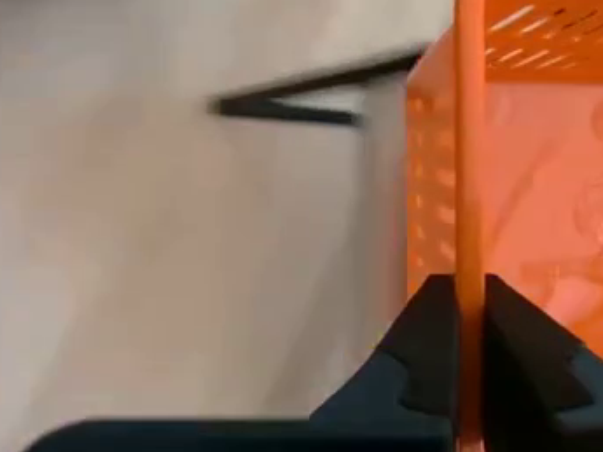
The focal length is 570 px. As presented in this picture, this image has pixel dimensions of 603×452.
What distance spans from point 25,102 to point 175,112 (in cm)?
7.6

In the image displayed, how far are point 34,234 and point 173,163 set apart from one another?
0.081 m

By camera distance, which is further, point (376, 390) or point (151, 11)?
point (151, 11)

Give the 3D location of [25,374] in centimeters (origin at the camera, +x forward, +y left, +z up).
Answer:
(30.6, 13.4, -7.3)

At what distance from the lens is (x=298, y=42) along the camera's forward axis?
1.276ft

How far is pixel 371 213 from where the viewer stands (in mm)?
447

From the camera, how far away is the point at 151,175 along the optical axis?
1.101ft

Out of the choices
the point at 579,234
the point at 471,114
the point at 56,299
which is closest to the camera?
the point at 471,114

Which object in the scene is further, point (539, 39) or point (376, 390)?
point (539, 39)

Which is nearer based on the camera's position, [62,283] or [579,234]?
[579,234]

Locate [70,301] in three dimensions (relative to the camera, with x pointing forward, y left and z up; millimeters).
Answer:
(316, 117, -39)

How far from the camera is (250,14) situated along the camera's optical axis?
1.199 ft

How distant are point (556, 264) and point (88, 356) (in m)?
0.247

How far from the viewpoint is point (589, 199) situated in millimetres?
192

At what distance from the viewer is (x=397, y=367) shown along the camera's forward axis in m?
0.071

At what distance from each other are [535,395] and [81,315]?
0.961 feet

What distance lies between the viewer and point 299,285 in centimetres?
40.7

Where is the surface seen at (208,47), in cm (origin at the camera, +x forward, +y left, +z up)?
(35.0, 5.4, 10.6)

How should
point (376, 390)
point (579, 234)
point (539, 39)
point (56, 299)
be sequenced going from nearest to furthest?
1. point (376, 390)
2. point (539, 39)
3. point (579, 234)
4. point (56, 299)

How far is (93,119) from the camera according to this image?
315mm

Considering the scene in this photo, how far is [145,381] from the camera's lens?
0.342 m

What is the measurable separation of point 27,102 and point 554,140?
246mm

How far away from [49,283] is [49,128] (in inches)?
3.07
